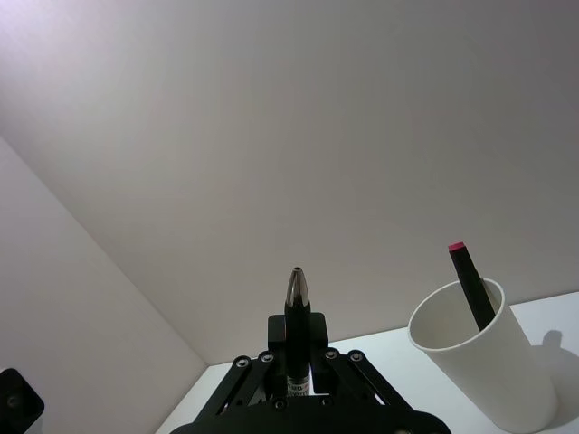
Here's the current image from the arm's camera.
The camera is separated from pixel 277,30 by 0.38m.
The distance between the lens and pixel 72,221 is 0.78m.
In camera coordinates, pixel 575,278 has a depth of 0.37m.
